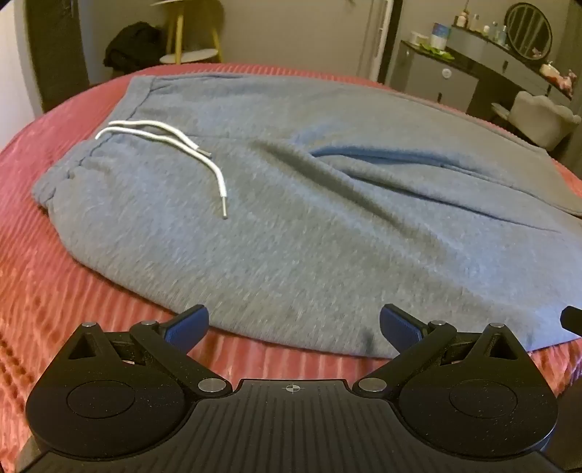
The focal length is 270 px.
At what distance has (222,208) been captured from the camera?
242 millimetres

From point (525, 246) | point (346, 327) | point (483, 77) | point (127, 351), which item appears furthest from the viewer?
point (483, 77)

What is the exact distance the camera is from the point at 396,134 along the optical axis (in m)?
0.36

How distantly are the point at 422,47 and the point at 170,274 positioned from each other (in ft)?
5.30

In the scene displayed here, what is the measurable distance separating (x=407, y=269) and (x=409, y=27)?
1631mm

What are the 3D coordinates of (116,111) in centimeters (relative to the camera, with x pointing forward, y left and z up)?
(33.1, 28.3, 21.2)

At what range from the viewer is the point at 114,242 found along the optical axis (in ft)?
0.67

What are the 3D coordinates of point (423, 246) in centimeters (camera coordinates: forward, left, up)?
(24.5, -12.8, -0.3)

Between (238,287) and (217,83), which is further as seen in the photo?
(217,83)

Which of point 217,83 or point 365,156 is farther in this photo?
point 217,83

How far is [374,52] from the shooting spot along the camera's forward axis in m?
1.18

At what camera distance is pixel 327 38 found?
1.37m

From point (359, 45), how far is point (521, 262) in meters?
1.70

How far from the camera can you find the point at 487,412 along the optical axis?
0.04 meters

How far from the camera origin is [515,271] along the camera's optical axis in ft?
0.81

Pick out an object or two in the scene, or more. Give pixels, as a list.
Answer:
- red bedspread [55,273]

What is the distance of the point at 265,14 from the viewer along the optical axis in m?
1.29

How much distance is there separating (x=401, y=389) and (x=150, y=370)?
2.76 inches
